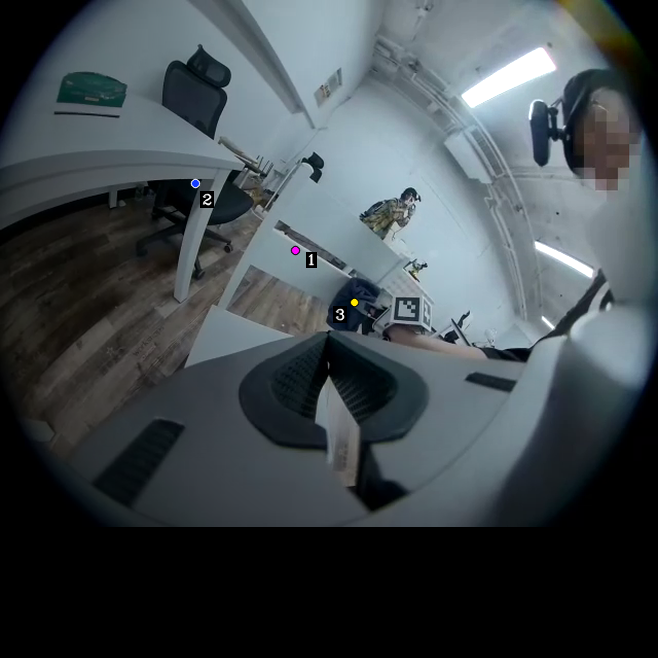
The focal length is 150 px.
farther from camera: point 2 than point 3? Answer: Yes
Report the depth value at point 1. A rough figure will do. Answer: 13 in
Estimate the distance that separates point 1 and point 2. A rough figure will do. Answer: 32 in
